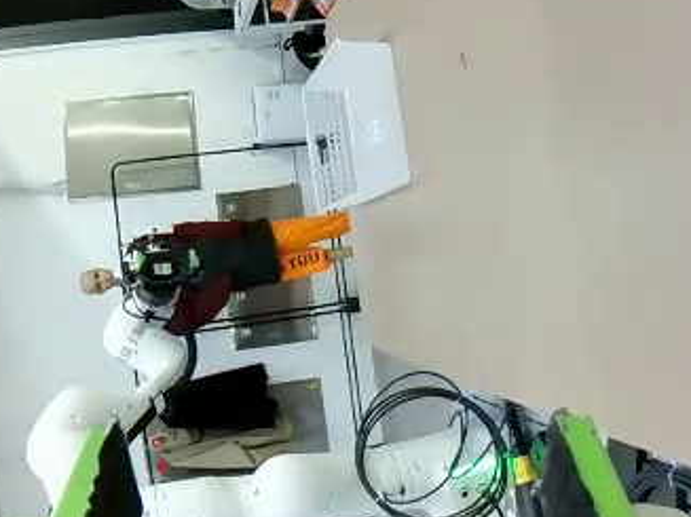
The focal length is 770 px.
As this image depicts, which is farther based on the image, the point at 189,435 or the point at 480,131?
the point at 189,435

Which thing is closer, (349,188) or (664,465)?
(664,465)

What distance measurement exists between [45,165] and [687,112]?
13.802 ft

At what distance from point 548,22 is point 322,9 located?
10.628 ft

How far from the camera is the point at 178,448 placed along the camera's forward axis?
13.707 ft

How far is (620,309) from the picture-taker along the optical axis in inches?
21.88

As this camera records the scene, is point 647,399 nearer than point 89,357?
Yes

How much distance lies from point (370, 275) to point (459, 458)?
335 mm

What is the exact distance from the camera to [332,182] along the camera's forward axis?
124.4 cm

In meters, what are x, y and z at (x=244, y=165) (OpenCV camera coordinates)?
(-0.593, -0.540, 4.420)

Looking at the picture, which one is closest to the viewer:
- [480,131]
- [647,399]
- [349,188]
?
[647,399]

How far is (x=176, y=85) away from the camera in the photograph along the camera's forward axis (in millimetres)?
4312

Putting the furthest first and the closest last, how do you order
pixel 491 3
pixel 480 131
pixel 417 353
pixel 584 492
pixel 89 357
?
1. pixel 89 357
2. pixel 417 353
3. pixel 480 131
4. pixel 491 3
5. pixel 584 492

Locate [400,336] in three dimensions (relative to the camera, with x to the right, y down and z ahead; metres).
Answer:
(0.082, 0.118, 1.141)

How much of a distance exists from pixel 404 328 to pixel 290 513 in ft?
1.039

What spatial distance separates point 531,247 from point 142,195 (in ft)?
12.647

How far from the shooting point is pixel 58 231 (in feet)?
13.714

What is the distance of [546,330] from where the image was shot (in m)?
0.684

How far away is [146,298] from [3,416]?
330.9 centimetres

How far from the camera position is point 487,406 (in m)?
1.159

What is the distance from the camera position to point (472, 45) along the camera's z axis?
0.752 meters

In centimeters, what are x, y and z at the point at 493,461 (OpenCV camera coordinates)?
(22.3, 30.9, 112.0)

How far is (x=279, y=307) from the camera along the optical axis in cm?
440.5
